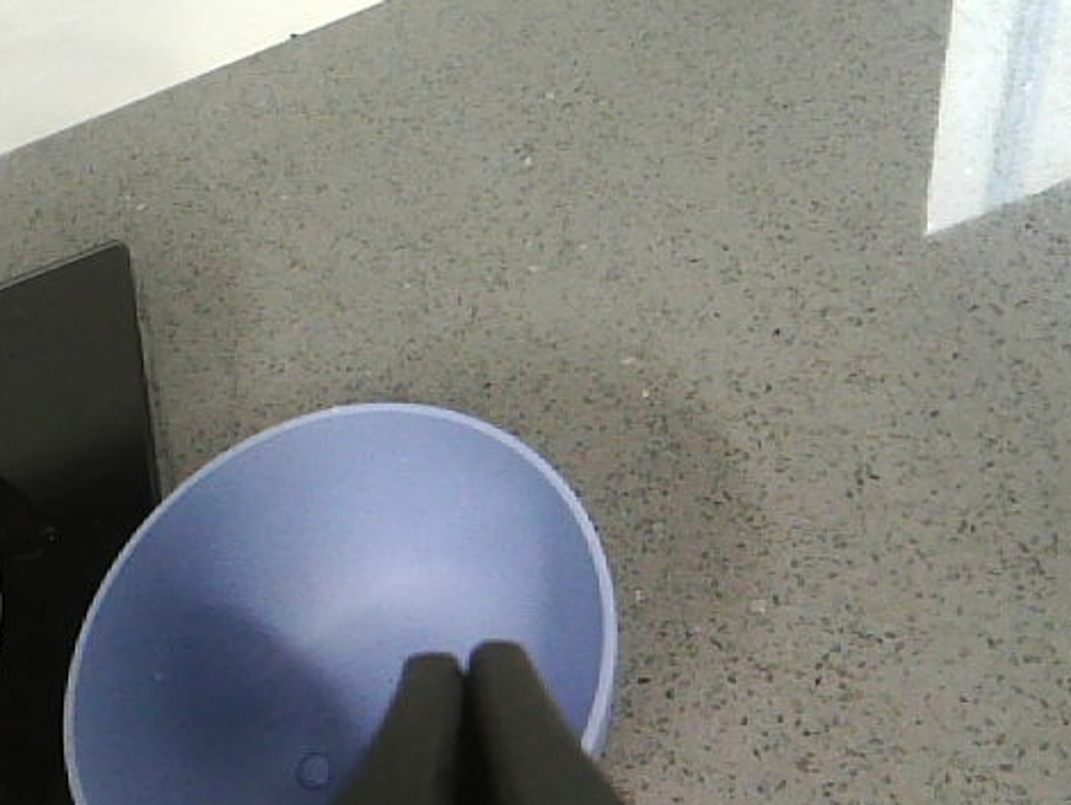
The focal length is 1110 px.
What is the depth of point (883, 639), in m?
0.330
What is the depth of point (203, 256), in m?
0.499
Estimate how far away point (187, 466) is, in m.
0.434
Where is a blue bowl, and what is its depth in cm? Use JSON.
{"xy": [356, 541], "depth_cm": 36.8}
